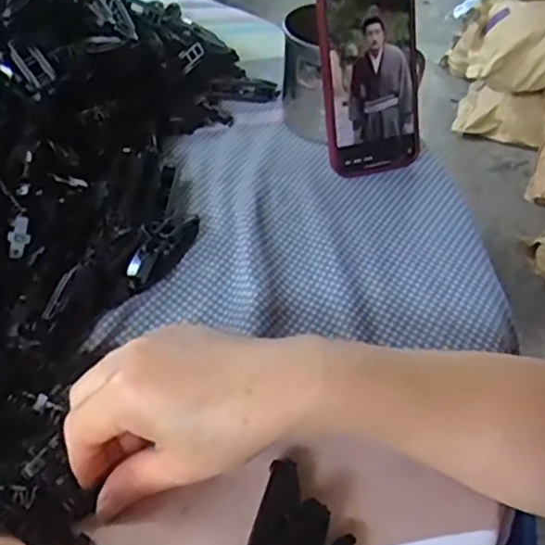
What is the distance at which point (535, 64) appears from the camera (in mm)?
1781

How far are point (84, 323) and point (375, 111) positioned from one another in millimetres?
276

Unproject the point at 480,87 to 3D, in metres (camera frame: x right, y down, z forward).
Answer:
(0.626, -0.556, 2.022)

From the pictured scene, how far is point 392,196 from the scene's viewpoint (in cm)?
52.4

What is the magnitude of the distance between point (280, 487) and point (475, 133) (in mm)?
1983

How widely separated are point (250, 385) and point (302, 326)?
5.16 inches

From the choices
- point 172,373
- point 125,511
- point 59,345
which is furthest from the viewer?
point 59,345

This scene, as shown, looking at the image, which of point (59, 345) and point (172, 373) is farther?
point (59, 345)

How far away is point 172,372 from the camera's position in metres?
0.300

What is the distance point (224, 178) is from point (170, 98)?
10.4 centimetres

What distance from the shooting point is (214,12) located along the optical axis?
0.772m

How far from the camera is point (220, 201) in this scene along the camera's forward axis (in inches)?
20.21

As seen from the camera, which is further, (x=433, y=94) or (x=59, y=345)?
(x=433, y=94)

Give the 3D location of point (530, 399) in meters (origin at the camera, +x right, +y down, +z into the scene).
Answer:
(0.124, 0.061, 0.326)

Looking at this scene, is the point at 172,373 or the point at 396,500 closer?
the point at 172,373

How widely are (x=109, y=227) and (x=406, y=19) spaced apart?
26.6 cm

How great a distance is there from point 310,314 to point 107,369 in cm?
15.0

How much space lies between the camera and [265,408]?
0.290m

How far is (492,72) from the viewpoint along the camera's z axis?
6.059 ft

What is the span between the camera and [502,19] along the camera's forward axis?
1891mm

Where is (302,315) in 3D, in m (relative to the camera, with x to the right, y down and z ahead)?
(0.019, 0.027, 0.425)

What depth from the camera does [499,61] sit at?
5.899 feet

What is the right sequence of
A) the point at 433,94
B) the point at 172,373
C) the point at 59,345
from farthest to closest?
the point at 433,94
the point at 59,345
the point at 172,373
